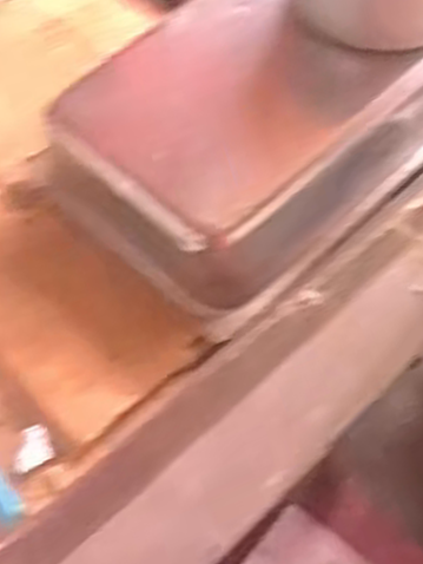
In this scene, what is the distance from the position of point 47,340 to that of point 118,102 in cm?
23.2

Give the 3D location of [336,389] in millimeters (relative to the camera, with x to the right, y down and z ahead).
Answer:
(137, 117, 1046)

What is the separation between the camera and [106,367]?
85.9 cm

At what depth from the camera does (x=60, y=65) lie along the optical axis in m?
1.086

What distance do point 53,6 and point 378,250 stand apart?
1.708 feet

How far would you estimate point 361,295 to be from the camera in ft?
3.178

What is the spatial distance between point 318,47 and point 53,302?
0.352 m

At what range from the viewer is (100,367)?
859 millimetres

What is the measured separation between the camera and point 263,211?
2.739 ft

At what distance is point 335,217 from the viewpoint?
0.901 meters

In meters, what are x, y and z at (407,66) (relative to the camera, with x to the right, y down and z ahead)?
(0.188, -0.207, 0.887)

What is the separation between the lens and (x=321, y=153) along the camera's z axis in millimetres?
857

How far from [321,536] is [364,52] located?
0.762 meters

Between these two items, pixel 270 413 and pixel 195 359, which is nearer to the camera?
pixel 195 359

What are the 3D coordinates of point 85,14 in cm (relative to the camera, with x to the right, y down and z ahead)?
(-15.5, -32.6, 114.8)

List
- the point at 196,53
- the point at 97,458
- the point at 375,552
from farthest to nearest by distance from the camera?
1. the point at 375,552
2. the point at 196,53
3. the point at 97,458

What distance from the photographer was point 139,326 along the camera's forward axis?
877 millimetres

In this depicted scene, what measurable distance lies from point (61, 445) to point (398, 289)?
0.403m

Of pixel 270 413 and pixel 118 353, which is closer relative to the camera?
pixel 118 353

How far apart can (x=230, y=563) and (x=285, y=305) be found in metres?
0.605

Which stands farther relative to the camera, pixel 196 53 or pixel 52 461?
pixel 196 53

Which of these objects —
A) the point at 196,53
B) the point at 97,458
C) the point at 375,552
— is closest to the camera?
the point at 97,458

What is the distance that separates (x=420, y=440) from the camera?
1.559m
